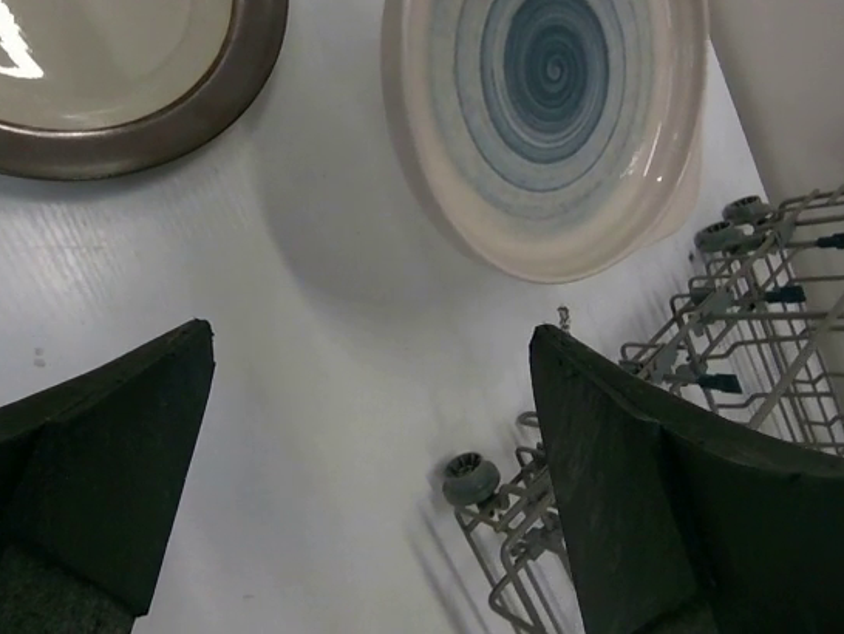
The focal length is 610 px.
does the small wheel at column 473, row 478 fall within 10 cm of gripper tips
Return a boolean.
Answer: false
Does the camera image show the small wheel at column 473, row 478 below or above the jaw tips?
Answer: below
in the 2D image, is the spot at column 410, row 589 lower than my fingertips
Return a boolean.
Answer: true
